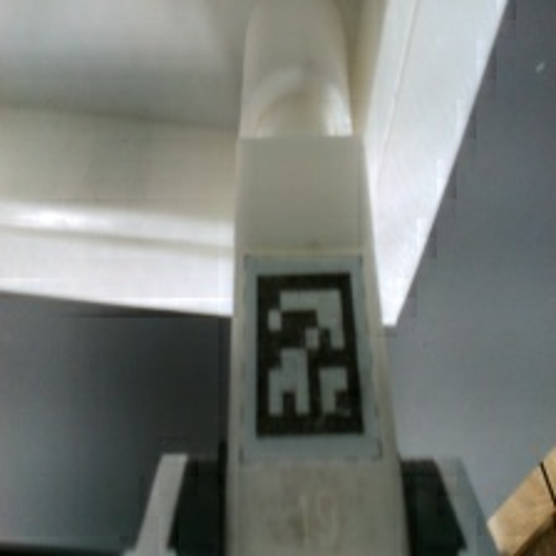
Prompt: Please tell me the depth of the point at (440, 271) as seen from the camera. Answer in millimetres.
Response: 187 millimetres

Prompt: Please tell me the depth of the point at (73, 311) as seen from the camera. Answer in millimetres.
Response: 206 millimetres

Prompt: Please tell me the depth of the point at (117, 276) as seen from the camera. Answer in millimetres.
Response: 141 millimetres

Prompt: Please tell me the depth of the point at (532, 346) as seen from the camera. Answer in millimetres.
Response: 216 millimetres

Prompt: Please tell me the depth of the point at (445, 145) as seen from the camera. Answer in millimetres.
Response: 115 millimetres

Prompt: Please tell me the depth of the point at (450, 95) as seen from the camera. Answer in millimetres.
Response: 107 millimetres

